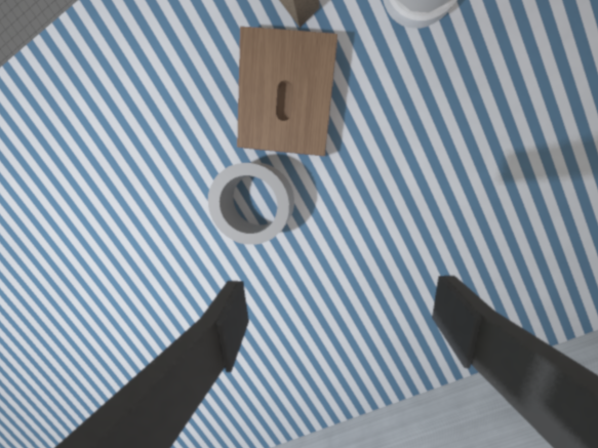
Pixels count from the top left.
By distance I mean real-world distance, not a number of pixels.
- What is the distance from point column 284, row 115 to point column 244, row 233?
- 16cm
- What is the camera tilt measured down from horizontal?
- 75°
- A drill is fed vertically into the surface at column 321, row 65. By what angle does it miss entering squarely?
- 0°
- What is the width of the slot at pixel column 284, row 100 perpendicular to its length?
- 2cm
